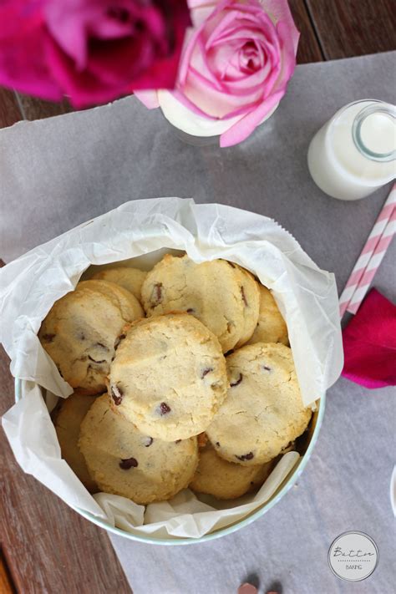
### Say how far the chocolate chip cookie @ (168, 377) is from the stack of cookies @ (174, 380). Use mm. Digits only.
4

### the chocolate chip cookie @ (168, 377) or point (128, 104) nearer to camera
chocolate chip cookie @ (168, 377)

### Find the depth of the stack of cookies @ (174, 380). Use mm. Digits only.
517

